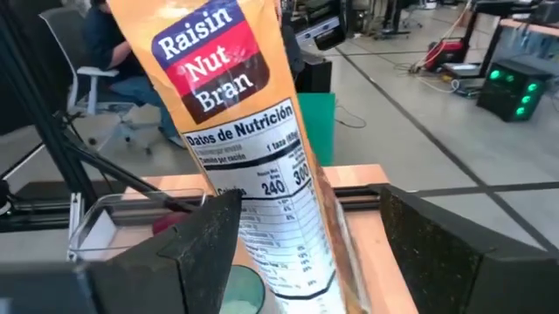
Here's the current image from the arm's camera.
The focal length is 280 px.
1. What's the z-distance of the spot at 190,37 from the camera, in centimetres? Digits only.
9.6
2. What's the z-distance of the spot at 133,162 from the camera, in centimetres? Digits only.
236.1
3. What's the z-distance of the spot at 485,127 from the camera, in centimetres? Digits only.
284.5
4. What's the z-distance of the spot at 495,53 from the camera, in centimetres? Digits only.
322.5
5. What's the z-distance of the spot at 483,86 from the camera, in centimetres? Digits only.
319.7
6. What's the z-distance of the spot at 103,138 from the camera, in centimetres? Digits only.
272.7
